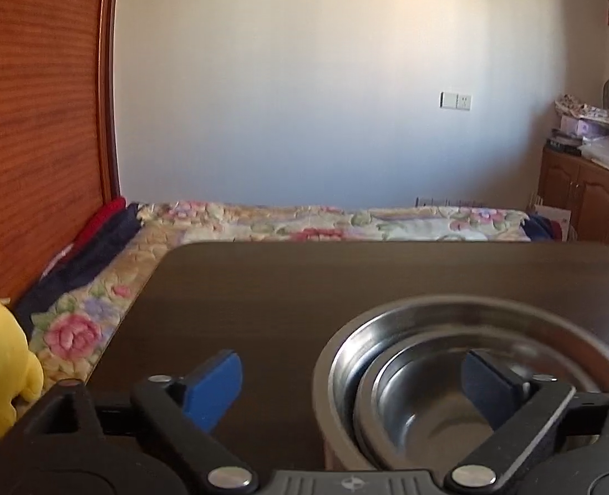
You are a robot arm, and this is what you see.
* **the spot at [358, 173] camera range (metres):** 2.1
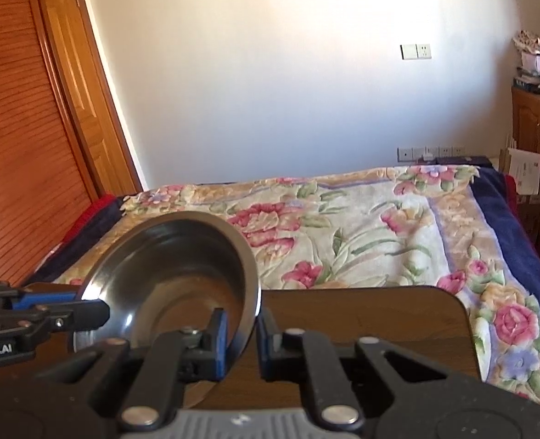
* **the spot at [120, 147] camera range (metres):** 2.1
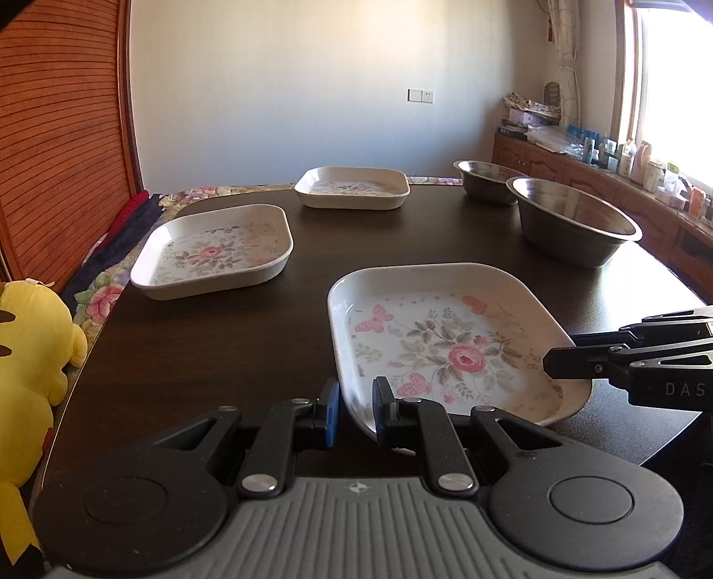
* **the spot at [581, 267] camera range (metres):** 0.3
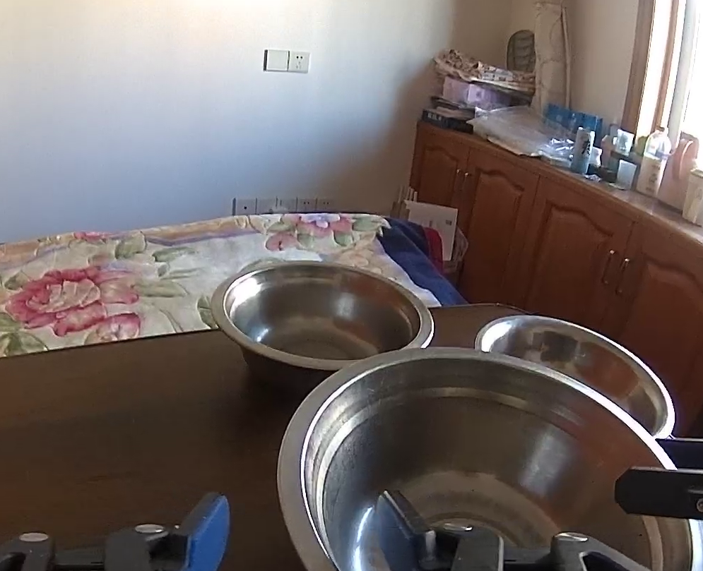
* **the spot at [398, 269] camera range (metres):** 1.2
